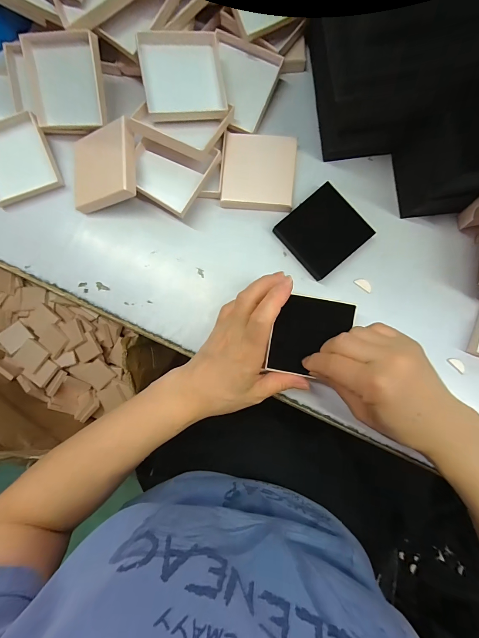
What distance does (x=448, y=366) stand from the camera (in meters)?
0.291

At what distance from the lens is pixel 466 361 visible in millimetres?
288

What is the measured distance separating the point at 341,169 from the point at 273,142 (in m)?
0.079

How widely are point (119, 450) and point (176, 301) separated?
14.8cm

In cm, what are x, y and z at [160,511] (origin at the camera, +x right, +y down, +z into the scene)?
(-5.6, 13.6, 20.5)

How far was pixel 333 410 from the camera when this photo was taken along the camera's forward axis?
0.294 m

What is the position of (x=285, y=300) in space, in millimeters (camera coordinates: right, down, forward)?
(35, -15, 225)

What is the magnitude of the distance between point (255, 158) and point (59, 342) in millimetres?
878

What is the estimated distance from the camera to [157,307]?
30.7cm

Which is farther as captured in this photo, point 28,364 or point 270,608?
point 28,364

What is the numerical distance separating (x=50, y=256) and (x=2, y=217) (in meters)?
0.075

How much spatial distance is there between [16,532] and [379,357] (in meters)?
0.303

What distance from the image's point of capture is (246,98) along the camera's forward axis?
0.322 metres

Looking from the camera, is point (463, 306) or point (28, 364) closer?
point (463, 306)

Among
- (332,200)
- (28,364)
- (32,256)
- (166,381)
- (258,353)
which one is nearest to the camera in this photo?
(258,353)

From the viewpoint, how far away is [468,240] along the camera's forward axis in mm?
293

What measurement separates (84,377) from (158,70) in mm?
886

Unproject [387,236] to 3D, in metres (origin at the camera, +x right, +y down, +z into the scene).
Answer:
(0.154, -0.085, 0.301)

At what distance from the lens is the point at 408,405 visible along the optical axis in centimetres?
19.8

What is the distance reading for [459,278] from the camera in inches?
11.58

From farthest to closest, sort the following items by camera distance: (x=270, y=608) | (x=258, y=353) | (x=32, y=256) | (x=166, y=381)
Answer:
(x=32, y=256)
(x=166, y=381)
(x=258, y=353)
(x=270, y=608)

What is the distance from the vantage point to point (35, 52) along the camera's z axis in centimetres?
29.0

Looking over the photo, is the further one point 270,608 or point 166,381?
point 166,381
